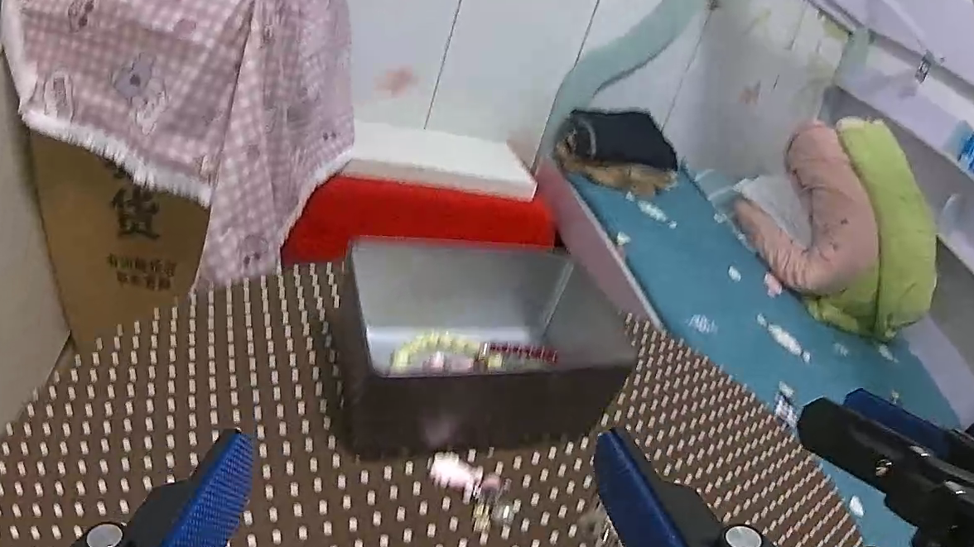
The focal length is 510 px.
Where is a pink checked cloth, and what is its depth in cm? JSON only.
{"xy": [198, 64], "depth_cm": 61.1}
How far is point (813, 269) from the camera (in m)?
1.121
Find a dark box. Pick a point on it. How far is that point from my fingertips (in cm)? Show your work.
Where the fingertips would meet: at (427, 433), depth: about 13.1 cm
Dark box: at (400, 288), depth: about 30.1 cm
Ahead = object depth - fingertip depth = 30.1 - 13.1 = 17.0 cm
Right of the fingertips: about -1.6 cm
Down from the fingertips: about -4.2 cm
Straight-line distance = sqrt(ahead^2 + right^2 + down^2) = sqrt(17.0^2 + (-1.6)^2 + (-4.2)^2) = 17.6 cm
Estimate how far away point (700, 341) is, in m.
0.911
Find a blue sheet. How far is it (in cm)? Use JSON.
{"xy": [699, 273], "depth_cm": 112.6}
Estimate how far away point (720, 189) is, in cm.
155.3
